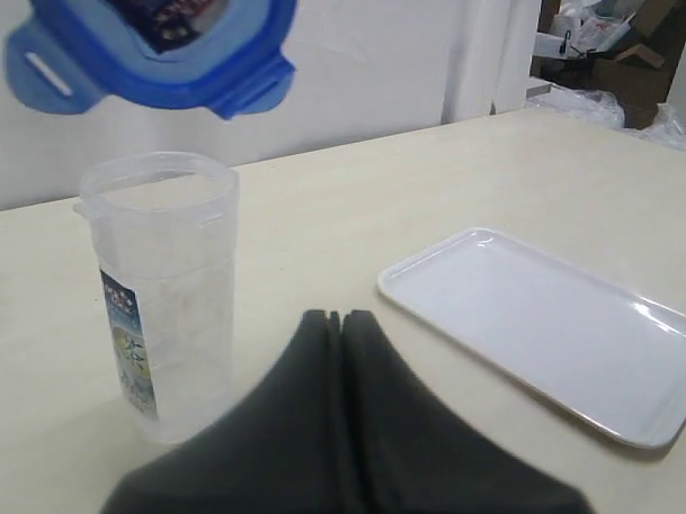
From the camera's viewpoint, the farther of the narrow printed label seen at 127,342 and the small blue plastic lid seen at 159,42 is the small blue plastic lid.
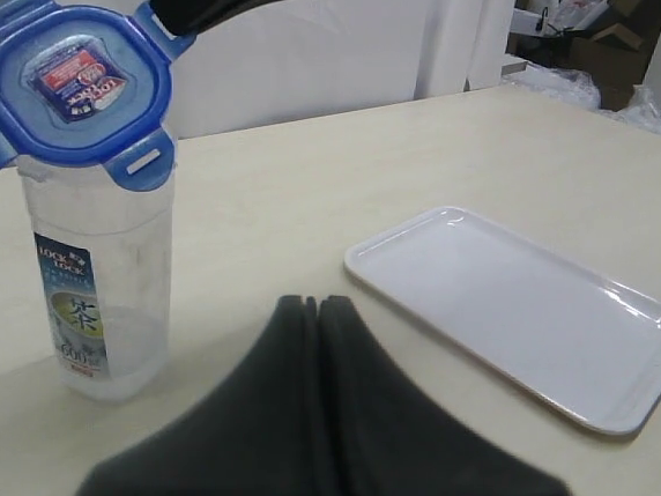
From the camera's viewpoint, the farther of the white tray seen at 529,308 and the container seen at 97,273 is the white tray.
